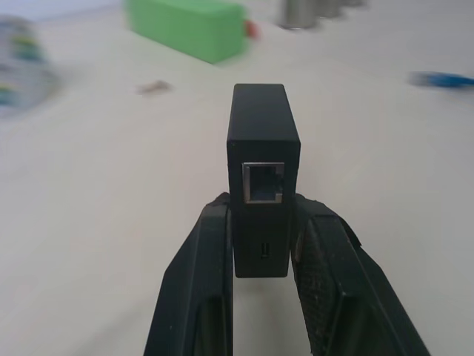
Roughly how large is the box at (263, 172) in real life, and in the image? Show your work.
Physical size ≈ 7.0 cm
Opposite edges: (263, 84), (263, 277)
Apparent size = 277 − 84 = 193 px
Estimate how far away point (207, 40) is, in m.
0.301
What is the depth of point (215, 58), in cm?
31.3
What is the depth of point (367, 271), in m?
0.064
